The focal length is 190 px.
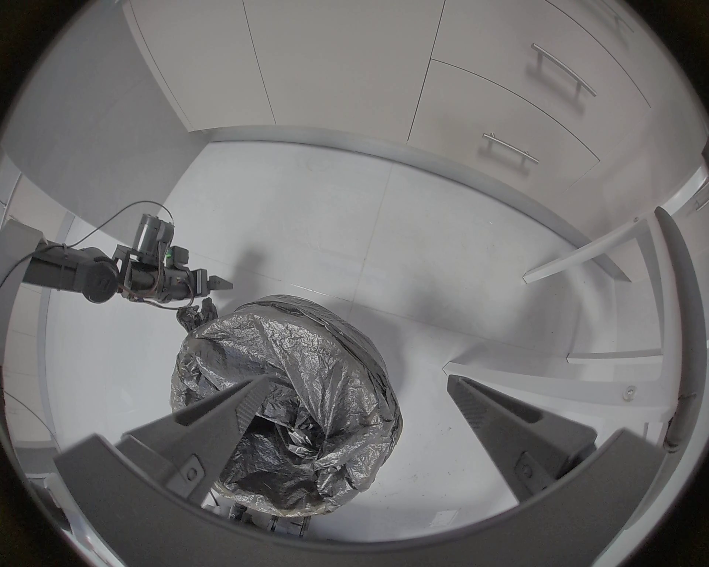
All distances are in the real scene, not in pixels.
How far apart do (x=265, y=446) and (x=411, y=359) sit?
0.32 m

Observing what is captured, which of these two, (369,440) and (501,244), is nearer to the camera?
(369,440)

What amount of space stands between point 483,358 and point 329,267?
44.0 cm

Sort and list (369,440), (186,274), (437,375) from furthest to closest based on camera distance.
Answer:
(437,375) → (186,274) → (369,440)

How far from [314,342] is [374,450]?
0.376 feet

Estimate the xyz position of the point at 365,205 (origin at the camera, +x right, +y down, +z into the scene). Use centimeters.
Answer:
(2.9, -21.0, 48.9)

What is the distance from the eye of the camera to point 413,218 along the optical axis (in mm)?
484

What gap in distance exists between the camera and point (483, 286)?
0.44 metres

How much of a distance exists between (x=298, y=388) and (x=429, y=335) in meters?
0.33

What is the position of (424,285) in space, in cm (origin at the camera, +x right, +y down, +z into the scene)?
(16.5, 0.4, 43.8)

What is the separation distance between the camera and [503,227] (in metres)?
0.49

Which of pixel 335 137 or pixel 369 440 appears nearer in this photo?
pixel 369 440

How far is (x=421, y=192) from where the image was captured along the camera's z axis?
0.51m

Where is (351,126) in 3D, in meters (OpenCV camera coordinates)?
(-0.008, -0.404, 0.405)

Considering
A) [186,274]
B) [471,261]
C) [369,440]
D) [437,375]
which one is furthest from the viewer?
[471,261]

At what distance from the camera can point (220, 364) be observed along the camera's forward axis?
0.15 m

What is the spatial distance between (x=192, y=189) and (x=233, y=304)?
47.9 cm

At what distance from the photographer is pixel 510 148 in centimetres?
29.6

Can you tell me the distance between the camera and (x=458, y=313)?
42.3 centimetres

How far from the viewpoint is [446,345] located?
0.40m

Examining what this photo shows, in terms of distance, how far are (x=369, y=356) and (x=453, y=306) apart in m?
0.33

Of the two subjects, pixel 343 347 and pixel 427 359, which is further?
pixel 427 359

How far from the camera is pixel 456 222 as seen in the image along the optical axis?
48.7cm
